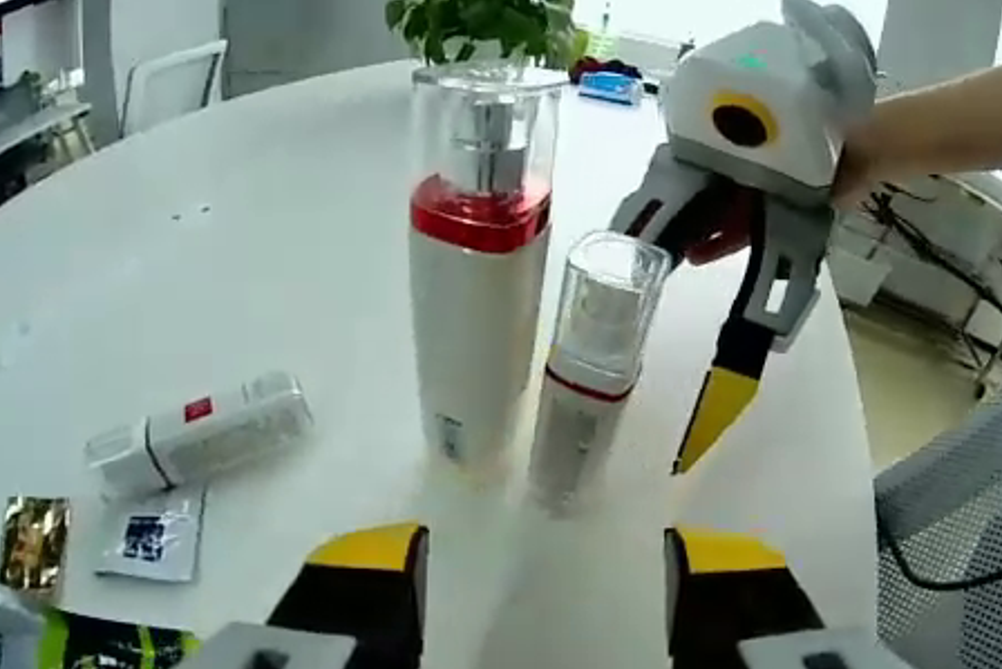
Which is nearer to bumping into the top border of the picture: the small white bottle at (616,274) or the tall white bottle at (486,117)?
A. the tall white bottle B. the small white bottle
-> A
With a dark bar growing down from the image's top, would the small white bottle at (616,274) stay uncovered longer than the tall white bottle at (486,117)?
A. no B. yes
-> B
